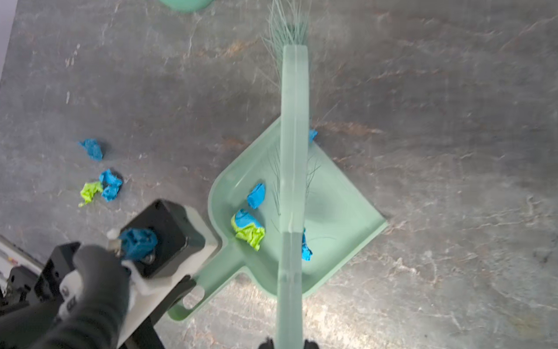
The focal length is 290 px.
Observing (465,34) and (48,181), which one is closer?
(465,34)

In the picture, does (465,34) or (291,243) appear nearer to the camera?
(291,243)

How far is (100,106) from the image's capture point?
0.413 metres

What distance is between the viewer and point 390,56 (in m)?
0.281

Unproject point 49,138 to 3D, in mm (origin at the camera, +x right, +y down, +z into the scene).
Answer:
(-341, -49, 448)

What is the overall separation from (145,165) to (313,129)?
22.0 cm

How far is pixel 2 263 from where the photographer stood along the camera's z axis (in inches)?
18.34

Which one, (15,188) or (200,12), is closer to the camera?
(200,12)

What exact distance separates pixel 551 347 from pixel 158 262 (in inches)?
11.72

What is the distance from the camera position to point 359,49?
0.957ft

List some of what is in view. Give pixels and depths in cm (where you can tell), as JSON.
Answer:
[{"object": "lime", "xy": [91, 193], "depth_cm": 39.7}, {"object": "translucent green brush", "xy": [293, 143]}, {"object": "blue wad", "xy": [93, 149], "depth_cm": 39.0}]

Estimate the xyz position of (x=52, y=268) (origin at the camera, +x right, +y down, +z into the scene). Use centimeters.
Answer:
(-15.4, 6.0, 20.1)

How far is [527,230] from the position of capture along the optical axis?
23.2 cm

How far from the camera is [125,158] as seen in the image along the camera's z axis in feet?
1.280

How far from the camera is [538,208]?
23.0 centimetres

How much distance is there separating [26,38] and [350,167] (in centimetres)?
54.3

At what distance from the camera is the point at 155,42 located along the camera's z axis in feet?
1.264

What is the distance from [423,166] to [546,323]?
0.487 ft
